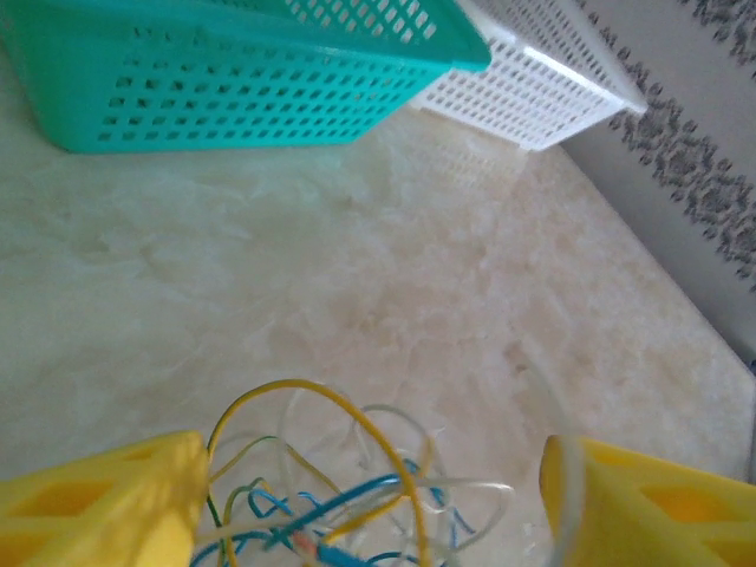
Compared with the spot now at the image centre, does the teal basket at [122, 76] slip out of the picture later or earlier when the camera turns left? later
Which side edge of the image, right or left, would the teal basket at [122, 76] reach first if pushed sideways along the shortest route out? left
